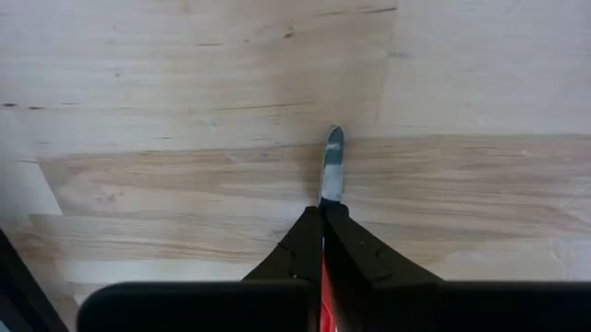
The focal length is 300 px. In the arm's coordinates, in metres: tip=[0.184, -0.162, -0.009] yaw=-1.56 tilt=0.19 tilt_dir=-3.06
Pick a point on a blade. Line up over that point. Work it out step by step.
Blade: at (331, 180)
Spot straight below the gripper: (322, 205)
Error right in the image ≈ 0.002 m
Error up in the image ≈ 0.015 m
Image right, in the arm's axes = (cos(yaw), sin(yaw)) = (cos(-1.56), sin(-1.56)) = (0.011, -1.000)
Image up, in the arm's axes = (-sin(yaw), cos(yaw)) = (1.000, 0.011)
Move = error right * image right + error up * image up = 0.002 * (0.011, -1.000) + 0.015 * (1.000, 0.011) = (0.015, -0.002) m
Goal = tip + move = (0.184, -0.162) + (0.015, -0.002) = (0.199, -0.164) m
Distance to move = sqrt(0.015^2 + (-0.002)^2) = 0.015 m
Lined up before the move (within 0.02 m)? 0.015 < 0.02, so yes
